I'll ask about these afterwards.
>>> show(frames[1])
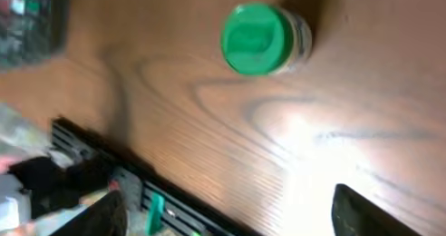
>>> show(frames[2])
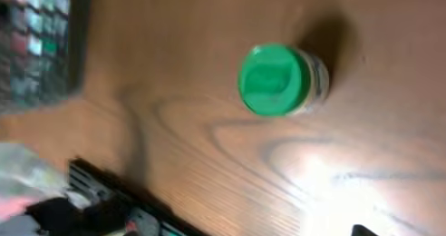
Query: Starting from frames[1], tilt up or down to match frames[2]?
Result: Up
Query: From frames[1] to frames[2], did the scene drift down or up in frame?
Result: Down
